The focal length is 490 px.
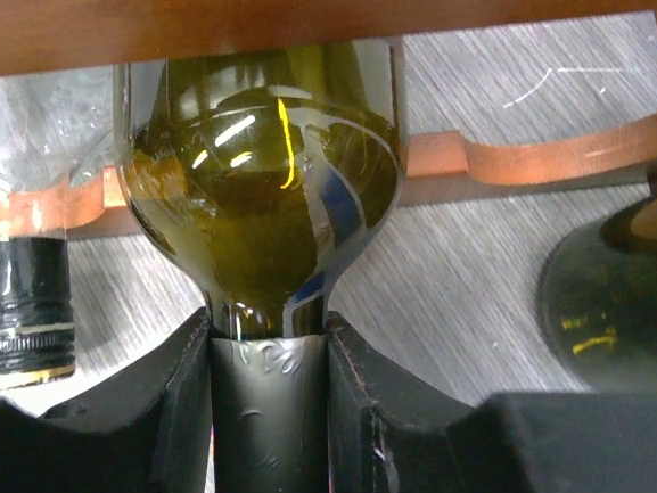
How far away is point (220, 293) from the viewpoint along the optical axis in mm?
110

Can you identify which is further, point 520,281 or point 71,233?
point 520,281

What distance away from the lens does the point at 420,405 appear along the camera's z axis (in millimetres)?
78

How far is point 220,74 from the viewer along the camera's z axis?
0.10 m

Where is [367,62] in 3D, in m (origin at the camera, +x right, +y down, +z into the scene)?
(0.008, -0.039, 0.106)

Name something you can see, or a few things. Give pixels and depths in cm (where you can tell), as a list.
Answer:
- clear black-capped bottle (16, 289)
- green wine bottle (267, 210): 10.0 cm
- wine rack (27, 34): 8.0 cm

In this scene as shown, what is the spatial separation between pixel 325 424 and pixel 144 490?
0.05 metres

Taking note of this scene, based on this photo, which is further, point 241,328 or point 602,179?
point 602,179

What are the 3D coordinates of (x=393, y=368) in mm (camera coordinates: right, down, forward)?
(13, 24, 100)

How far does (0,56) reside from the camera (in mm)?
85

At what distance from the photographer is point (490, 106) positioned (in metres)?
0.22

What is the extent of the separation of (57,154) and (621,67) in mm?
236

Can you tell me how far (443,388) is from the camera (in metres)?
0.19

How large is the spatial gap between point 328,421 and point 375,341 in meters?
0.08

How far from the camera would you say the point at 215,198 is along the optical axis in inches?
3.90

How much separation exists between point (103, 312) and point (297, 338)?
0.375 ft

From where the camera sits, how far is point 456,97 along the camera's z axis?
222 millimetres

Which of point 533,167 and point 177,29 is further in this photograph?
point 533,167
